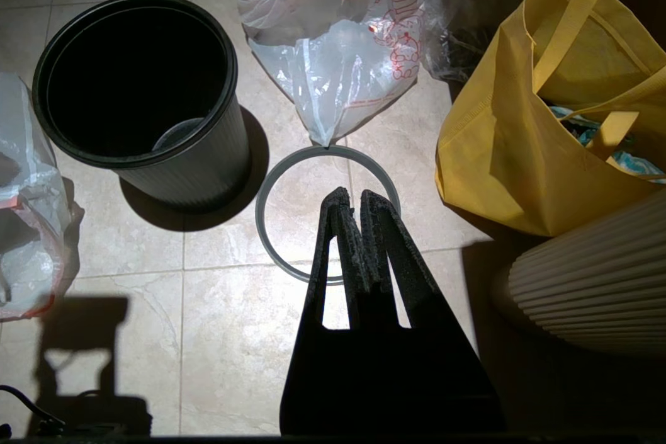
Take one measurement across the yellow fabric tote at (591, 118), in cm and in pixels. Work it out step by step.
Actual size ≈ 28.4 cm
Opposite edges: (503, 223), (656, 43)
Apparent size = sqrt((656 - 503)^2 + (223 - 43)^2) = 236 px
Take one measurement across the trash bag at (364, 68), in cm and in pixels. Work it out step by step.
Actual size ≈ 29.1 cm
Opposite edges: (264, 68), (418, 68)
Apparent size = 418 - 264 = 154 px
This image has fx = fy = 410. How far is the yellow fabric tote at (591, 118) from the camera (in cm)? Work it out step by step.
Distance from the camera = focal length * actual size / apparent size = 410 * 28.4 / 236 = 49.3 cm
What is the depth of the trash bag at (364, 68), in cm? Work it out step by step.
Distance from the camera = focal length * actual size / apparent size = 410 * 29.1 / 154 = 77.5 cm
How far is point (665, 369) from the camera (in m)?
0.634
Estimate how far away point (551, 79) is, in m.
0.547
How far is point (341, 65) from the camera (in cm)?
73.3
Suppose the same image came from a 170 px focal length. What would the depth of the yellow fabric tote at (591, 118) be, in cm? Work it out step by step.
Distance from the camera = focal length * actual size / apparent size = 170 * 28.4 / 236 = 20.5 cm
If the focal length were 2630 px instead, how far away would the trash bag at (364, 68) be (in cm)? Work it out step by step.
Distance from the camera = focal length * actual size / apparent size = 2630 * 29.1 / 154 = 497.0 cm
